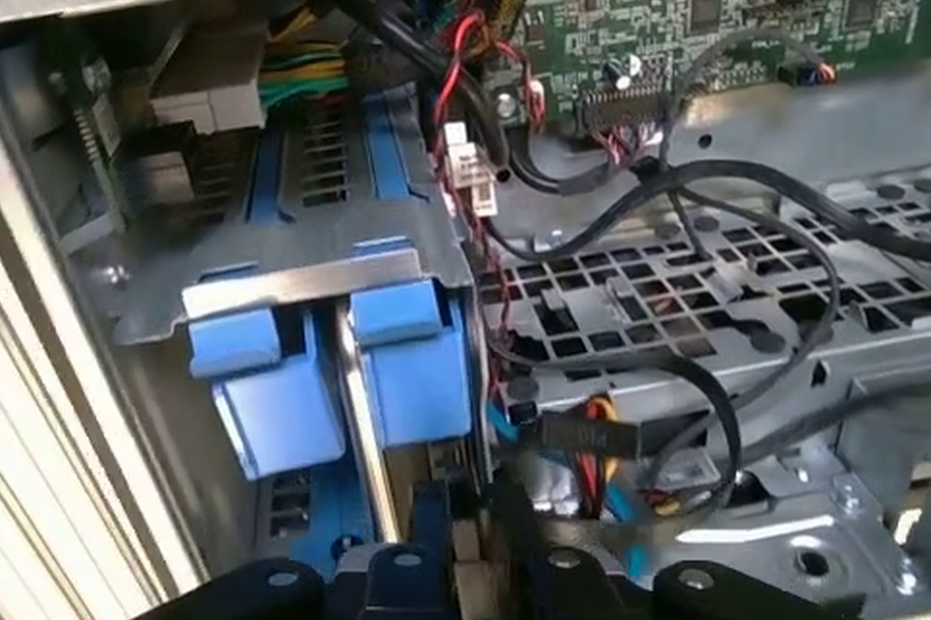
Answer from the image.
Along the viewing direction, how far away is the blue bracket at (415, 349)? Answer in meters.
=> 0.152 m
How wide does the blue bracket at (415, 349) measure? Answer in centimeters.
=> 2.1 cm
